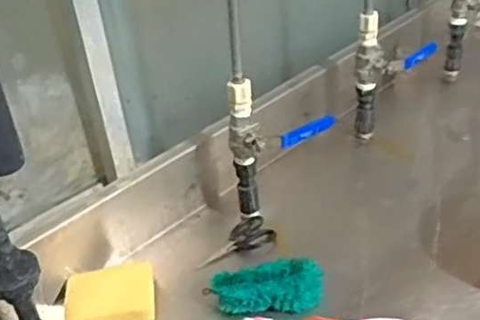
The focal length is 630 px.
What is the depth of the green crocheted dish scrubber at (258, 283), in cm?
70.9
